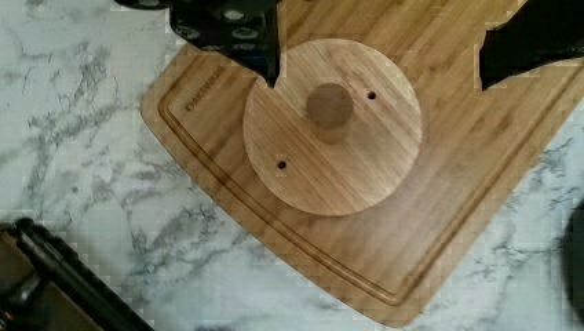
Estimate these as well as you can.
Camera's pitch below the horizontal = 81 degrees
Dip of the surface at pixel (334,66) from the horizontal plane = 1 degree
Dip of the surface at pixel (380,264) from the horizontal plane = 2 degrees
